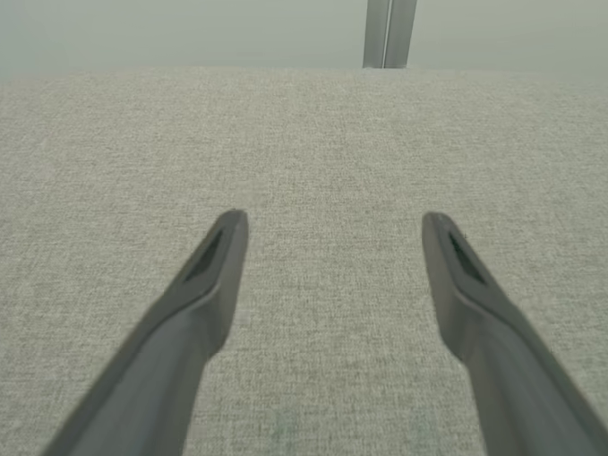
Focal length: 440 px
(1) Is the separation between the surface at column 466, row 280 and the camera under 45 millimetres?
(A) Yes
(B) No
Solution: B
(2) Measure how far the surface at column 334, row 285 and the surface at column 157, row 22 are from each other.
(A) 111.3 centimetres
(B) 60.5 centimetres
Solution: B
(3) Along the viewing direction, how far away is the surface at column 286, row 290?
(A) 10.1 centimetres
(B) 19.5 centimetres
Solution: B
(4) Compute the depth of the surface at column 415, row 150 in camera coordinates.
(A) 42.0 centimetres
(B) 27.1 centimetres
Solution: B
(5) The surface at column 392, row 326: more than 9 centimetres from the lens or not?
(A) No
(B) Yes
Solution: B
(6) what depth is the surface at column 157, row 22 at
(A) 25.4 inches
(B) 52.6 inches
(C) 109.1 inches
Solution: A
